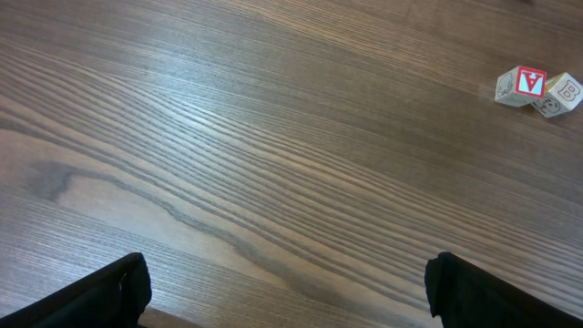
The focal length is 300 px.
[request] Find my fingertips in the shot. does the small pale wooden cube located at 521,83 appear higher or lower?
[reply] higher
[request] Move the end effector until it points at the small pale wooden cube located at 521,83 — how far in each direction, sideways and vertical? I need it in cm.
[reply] right 23.5, up 1.5
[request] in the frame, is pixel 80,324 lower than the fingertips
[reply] yes
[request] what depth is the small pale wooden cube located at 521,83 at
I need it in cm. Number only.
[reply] 30.1
